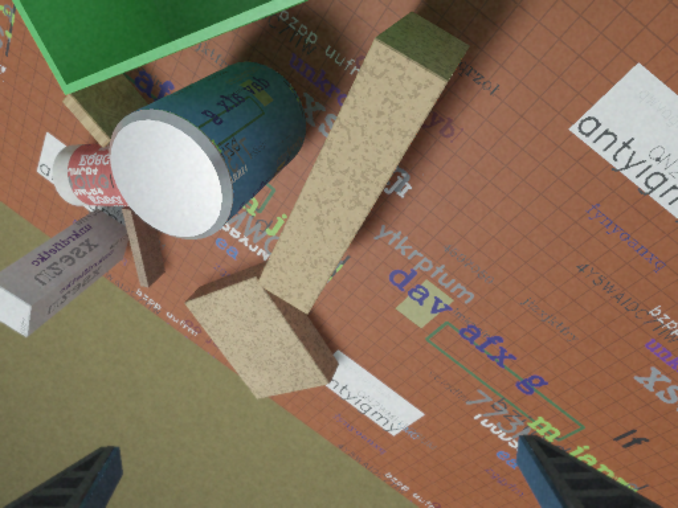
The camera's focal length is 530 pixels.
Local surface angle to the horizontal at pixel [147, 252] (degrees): 89
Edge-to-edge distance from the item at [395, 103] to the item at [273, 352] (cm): 4.6
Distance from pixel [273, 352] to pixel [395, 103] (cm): 26.3
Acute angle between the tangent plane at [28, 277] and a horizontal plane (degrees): 90
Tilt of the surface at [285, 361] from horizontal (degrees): 0
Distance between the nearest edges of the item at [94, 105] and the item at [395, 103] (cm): 13.2
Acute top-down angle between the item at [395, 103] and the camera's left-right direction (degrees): 65
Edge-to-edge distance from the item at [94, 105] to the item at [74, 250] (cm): 10.8
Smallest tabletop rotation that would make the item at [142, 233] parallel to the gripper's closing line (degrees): 90
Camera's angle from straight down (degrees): 38
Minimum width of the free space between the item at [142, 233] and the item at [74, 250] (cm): 1.8
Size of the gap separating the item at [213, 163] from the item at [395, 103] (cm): 2.4
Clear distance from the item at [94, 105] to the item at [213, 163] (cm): 4.6
